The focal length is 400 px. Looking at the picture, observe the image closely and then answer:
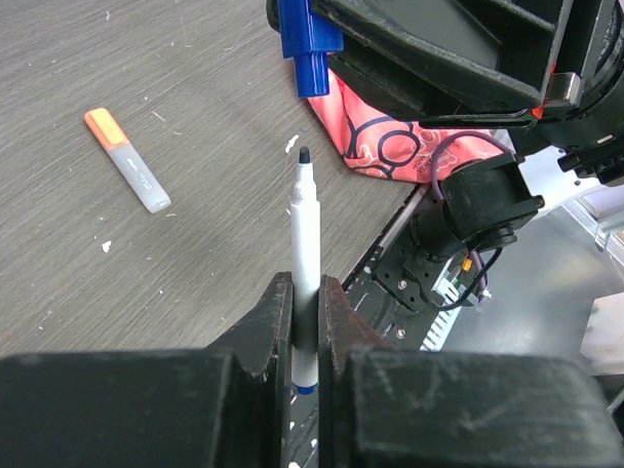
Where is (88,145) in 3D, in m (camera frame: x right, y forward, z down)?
(-0.215, 0.383, -0.085)

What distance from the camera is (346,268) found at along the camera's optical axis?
0.45 metres

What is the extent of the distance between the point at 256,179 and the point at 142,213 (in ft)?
0.41

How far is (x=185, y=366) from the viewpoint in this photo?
0.03 metres

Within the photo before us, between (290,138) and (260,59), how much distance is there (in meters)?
0.12

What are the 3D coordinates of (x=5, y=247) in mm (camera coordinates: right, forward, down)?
(-252, 324, 11)

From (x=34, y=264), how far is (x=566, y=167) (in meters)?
0.41

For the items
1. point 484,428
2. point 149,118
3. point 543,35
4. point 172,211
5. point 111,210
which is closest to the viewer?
point 484,428

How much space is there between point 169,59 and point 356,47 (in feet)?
1.32

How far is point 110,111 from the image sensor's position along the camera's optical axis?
405mm

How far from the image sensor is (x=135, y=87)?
426 mm

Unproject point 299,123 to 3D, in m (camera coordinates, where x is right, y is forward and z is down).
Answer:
(-0.016, 0.498, -0.136)

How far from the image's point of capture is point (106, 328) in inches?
13.06

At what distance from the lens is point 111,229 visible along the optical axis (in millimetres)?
363

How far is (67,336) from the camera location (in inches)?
12.55

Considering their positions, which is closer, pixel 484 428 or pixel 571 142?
pixel 484 428

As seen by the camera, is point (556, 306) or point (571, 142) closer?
point (571, 142)

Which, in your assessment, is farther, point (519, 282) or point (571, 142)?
point (519, 282)

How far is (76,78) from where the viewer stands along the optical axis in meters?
0.40

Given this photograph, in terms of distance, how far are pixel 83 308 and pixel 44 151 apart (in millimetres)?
152

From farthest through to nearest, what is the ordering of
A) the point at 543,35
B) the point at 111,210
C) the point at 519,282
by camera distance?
the point at 519,282
the point at 111,210
the point at 543,35

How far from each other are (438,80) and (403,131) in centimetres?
36.7

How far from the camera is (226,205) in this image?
1.371ft
